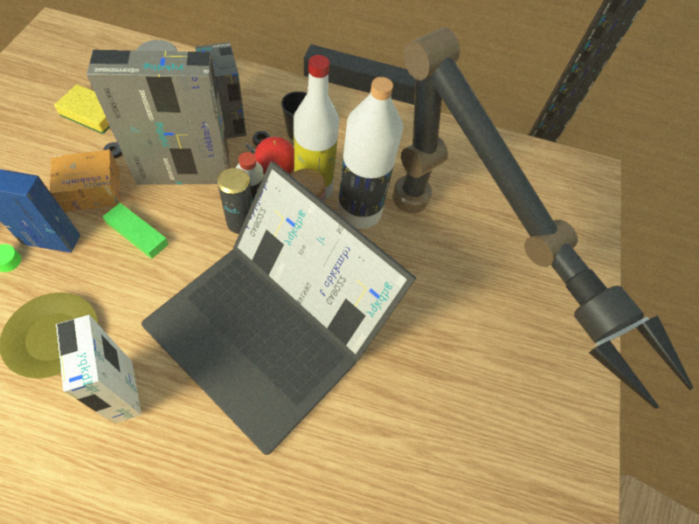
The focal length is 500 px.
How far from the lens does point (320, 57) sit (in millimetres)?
748

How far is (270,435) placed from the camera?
757mm

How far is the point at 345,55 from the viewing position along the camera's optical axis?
2.250 m

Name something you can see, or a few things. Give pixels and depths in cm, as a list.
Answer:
- box (85, 180): 89.4 cm
- sponge (83, 109): 101.1 cm
- bottle (369, 156): 78.6 cm

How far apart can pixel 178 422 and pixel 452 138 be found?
30.80 inches

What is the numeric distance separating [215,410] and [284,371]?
120 millimetres

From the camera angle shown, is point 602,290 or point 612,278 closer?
point 602,290

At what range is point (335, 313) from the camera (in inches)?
32.41

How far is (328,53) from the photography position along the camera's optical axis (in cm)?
224.6

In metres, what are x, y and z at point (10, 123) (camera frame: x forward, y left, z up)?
(1.016, 0.685, 0.279)

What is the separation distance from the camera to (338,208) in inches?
37.95

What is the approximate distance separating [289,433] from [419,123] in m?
0.535

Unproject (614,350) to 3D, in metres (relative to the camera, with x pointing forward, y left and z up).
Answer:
(0.727, -0.383, -0.128)

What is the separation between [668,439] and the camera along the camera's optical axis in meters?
1.748

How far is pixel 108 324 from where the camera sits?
831 mm

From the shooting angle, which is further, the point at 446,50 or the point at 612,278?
the point at 612,278

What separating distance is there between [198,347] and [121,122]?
39.0 centimetres

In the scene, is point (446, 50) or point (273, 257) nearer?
point (446, 50)
